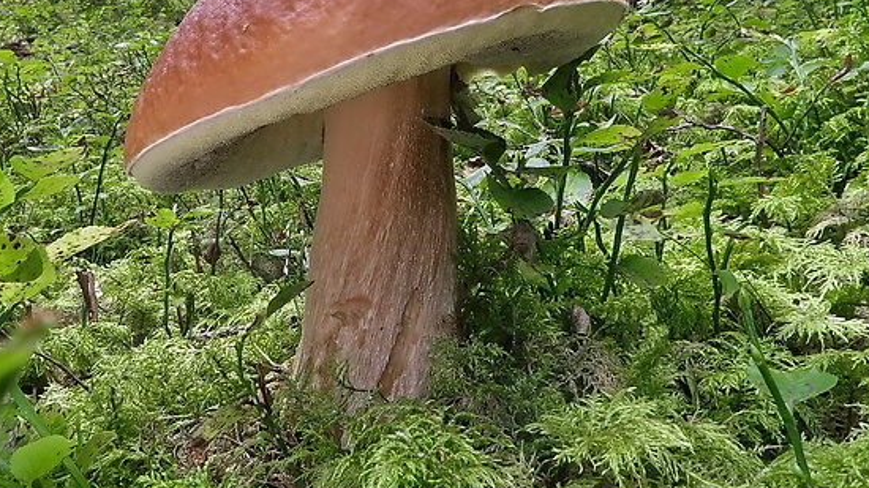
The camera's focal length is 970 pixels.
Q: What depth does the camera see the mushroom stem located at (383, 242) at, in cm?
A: 33.6 cm
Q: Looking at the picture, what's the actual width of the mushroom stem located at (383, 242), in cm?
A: 4.9 cm
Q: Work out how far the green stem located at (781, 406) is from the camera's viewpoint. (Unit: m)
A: 0.234 m
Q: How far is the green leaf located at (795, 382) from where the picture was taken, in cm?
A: 24.9 cm
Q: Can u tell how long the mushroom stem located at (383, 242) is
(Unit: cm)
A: 10.8 cm
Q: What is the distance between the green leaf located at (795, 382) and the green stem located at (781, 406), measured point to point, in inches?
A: 0.7 in
